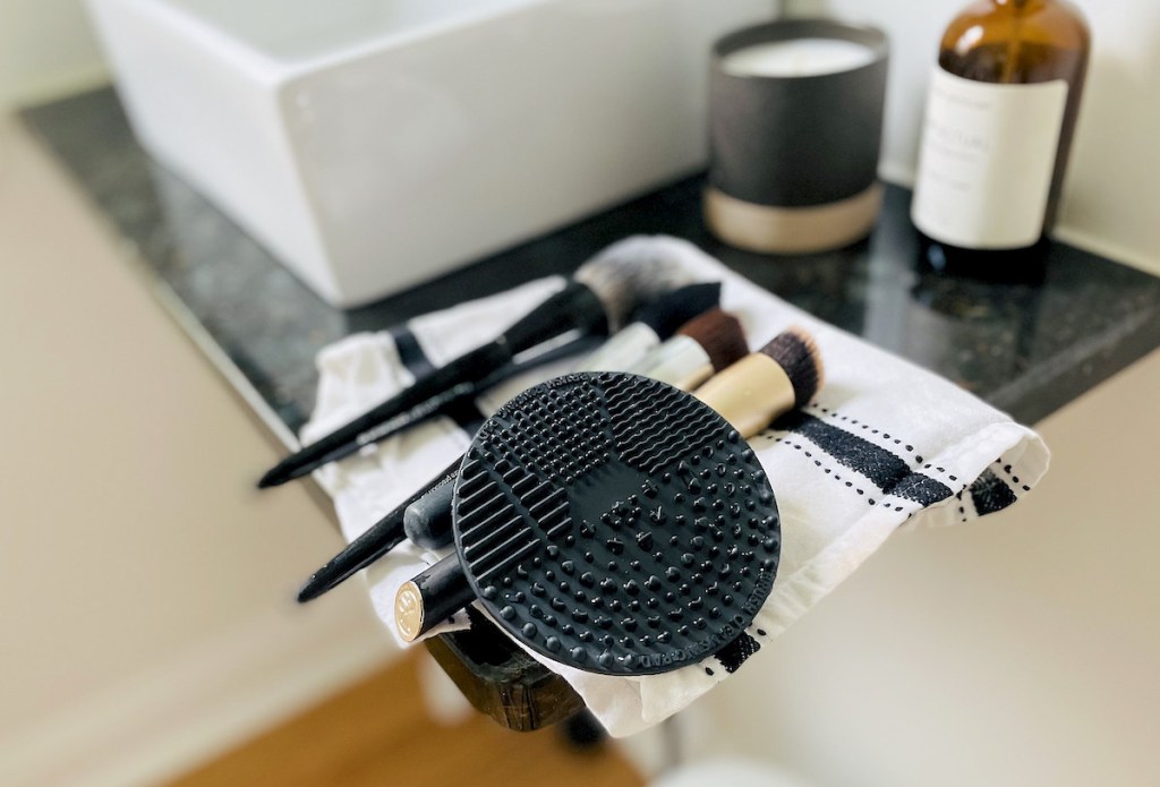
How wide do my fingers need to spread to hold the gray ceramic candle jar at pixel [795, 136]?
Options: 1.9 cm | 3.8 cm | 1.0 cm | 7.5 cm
7.5 cm
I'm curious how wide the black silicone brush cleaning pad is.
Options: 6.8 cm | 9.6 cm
9.6 cm
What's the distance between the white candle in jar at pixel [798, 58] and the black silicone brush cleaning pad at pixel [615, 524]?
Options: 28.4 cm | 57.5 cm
28.4 cm
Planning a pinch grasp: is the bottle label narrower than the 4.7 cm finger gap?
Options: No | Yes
No
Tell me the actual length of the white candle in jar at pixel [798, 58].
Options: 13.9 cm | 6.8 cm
6.8 cm
